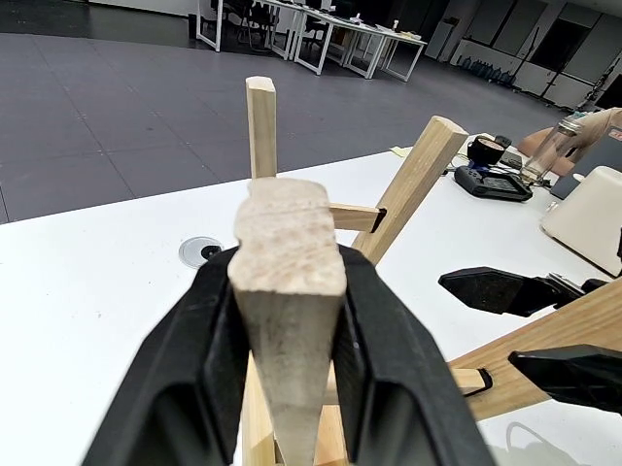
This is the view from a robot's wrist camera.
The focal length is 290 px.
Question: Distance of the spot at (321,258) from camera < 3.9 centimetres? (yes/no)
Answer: no

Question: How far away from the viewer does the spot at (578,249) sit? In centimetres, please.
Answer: Somewhere near 63.0 centimetres.

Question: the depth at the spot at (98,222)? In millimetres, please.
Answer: Around 383 millimetres.

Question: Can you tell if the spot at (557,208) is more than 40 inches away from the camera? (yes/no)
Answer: no

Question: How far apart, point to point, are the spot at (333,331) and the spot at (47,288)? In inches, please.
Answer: Close to 14.2 inches.

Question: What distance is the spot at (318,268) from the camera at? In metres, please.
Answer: 0.062 metres.

